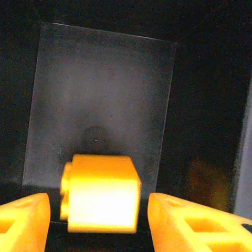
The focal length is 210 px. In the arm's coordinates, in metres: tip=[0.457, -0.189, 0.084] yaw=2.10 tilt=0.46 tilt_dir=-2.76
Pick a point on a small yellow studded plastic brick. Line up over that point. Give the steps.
Small yellow studded plastic brick: pixel (100, 191)
Where the gripper would land: (97, 198)
Error right in the picture ≈ 0.002 m
Error up in the picture ≈ 0.003 m
Picture right, in the arm's axes = (cos(yaw), sin(yaw)) = (cos(2.10), sin(2.10)) = (-0.505, 0.863)
Picture up, in the arm's axes = (-sin(yaw), cos(yaw)) = (-0.863, -0.505)
Move = error right × picture right + error up × picture up = 0.002 × (-0.505, 0.863) + 0.003 × (-0.863, -0.505) = (-0.004, 0.000) m
Goal = tip + move = (0.457, -0.189) + (-0.004, 0.000) = (0.453, -0.189) m
Length of the move = √((-0.004)² + 0.000²) = 0.004 m
Lined up before moving (within 0.02 m)? 0.004 < 0.02, so yes
